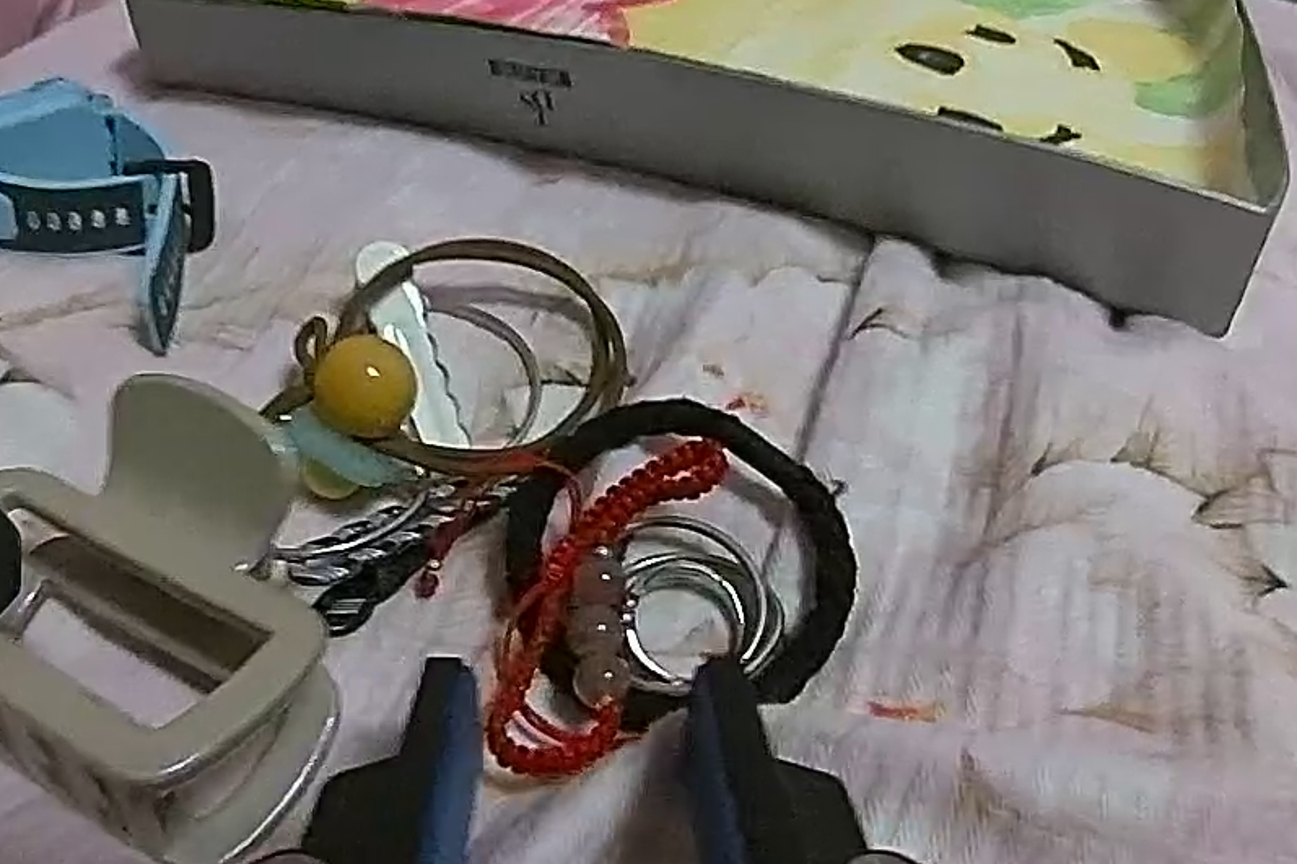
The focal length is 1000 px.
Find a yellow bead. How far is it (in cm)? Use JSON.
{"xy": [368, 371], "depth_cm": 16.4}
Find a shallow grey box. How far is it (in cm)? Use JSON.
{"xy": [645, 87], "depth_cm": 22.2}
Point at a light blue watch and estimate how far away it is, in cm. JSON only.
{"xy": [26, 168], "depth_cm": 22.5}
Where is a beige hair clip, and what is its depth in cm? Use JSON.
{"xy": [189, 477], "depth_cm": 12.8}
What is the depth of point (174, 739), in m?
0.101
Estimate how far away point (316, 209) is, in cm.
22.8
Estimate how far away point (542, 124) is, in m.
0.244
